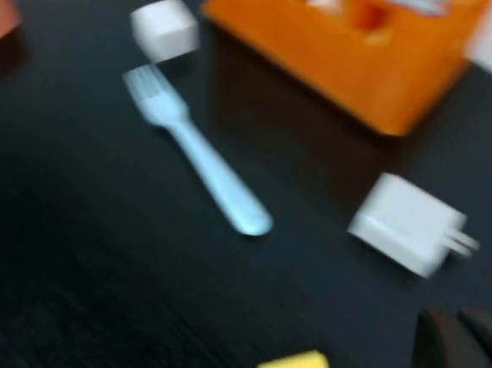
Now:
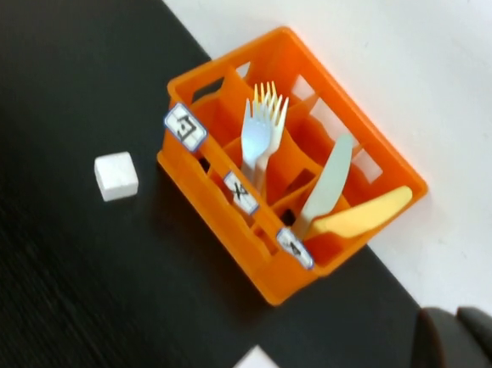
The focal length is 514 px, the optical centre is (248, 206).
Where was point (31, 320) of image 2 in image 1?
[111, 189]
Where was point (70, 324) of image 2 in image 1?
[157, 188]
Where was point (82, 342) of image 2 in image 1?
[176, 205]
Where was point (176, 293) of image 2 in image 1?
[274, 144]
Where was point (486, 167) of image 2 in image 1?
out of view
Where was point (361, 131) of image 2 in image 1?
out of view
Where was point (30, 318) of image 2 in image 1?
[109, 187]
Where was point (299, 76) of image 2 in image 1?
out of view
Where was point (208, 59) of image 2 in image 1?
out of view
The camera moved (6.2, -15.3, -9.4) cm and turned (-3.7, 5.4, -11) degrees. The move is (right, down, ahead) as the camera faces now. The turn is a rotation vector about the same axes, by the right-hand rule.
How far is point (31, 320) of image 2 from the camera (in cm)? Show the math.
Same point in image 1: (111, 189)
Lens distortion: small
Corrected for the turn = (111, 189) rotated by (3.7, -5.4, 11) degrees = (66, 123)
Shift in y = 123 - 320 = -197 px
Pixels from centre = 123 - 206 = -83 px
Depth = (focal length × move down - pixels from centre × move ahead) / shift = (514 × (-15.3) - (-83) × (-9.4)) / (-197) = (-7864.2 - 780.2) / (-197) = -8644.4 / (-197) = 43.9 cm
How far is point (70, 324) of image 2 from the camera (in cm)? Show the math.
Same point in image 1: (157, 188)
Lens distortion: small
Corrected for the turn = (157, 188) rotated by (3.7, -5.4, 11) degrees = (114, 132)
Shift in y = 132 - 324 = -192 px
Pixels from centre = 132 - 206 = -74 px
Depth = (focal length × move down - pixels from centre × move ahead) / shift = (514 × (-15.3) - (-74) × (-9.4)) / (-192) = (-7864.2 - 695.6) / (-192) = -8559.8 / (-192) = 44.6 cm
